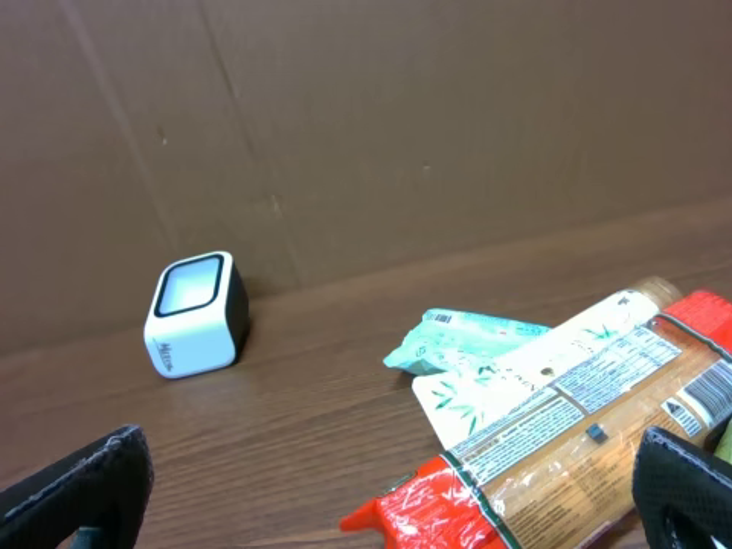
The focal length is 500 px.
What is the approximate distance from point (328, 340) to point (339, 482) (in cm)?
19.2

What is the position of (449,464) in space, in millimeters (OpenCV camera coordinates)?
(45, 101, 261)

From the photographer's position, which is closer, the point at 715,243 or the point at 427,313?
the point at 427,313

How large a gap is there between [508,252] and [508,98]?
17.6cm

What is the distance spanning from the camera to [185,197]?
2.038 ft

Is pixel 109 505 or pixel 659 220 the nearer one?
pixel 109 505

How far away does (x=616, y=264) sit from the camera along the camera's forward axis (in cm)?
48.9

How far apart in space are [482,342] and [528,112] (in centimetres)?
30.1

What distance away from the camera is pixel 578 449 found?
0.255 meters

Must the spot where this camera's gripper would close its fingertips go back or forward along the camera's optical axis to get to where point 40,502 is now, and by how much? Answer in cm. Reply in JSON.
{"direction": "back", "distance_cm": 2.6}

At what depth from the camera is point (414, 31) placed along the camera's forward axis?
525 millimetres

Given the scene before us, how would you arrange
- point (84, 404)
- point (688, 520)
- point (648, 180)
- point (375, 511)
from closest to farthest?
point (688, 520) → point (375, 511) → point (84, 404) → point (648, 180)

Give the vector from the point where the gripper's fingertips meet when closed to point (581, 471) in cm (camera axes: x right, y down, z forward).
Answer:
(10.6, 6.7, 15.2)

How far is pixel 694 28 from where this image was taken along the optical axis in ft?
1.655

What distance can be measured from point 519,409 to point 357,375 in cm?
18.9

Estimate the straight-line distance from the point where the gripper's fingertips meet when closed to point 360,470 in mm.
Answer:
268

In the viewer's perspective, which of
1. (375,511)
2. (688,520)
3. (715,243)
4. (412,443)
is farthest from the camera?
(715,243)

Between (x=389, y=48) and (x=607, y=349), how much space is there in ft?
1.290

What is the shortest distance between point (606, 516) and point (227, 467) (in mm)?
271

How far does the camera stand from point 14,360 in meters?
0.706

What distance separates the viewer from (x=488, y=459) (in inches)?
10.13

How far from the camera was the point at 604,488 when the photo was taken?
0.793ft

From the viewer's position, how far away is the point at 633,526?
9.75 inches

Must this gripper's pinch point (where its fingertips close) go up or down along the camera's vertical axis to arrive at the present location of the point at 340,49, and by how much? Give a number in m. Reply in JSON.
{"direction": "up", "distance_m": 0.279}

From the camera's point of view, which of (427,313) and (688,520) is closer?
(688,520)

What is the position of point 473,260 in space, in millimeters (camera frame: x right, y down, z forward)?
(131, -17, 590)

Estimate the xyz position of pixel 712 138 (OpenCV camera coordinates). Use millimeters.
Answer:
(404, -159, 548)
